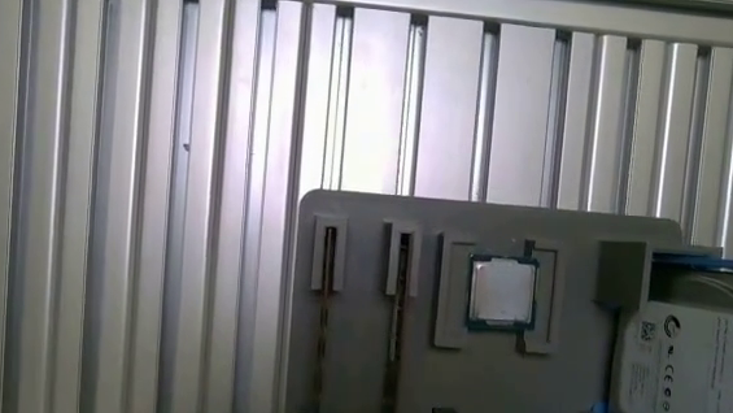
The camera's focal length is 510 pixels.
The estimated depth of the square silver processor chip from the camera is 257 mm.
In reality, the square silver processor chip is 32 mm wide.
